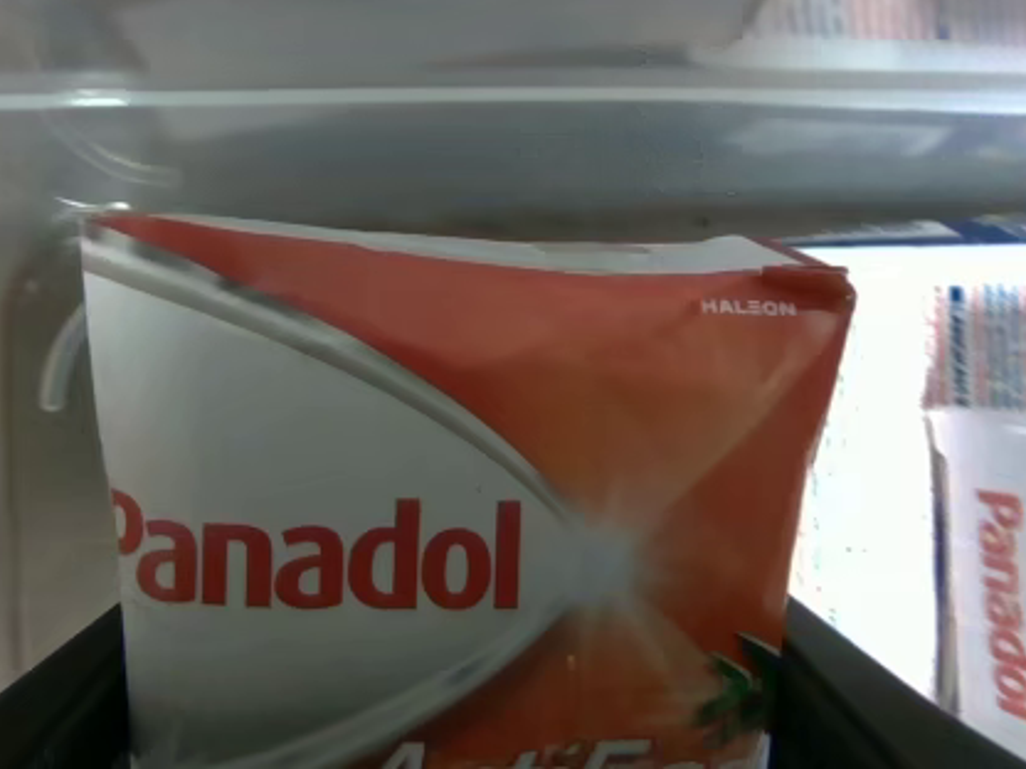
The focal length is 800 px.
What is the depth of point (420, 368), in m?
0.067
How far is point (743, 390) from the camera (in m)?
0.070
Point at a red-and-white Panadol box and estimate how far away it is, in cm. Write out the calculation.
Location: (457, 437)
Edges: (114, 489), (794, 516)
Span in the image = √((794 − 114)² + (516 − 489)²) = 681 px
True span ≈ 5.9 cm
Distance = focal length × true span ÷ span in the image = 800 × 5.9 ÷ 681 = 6.9 cm
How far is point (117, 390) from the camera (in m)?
0.065
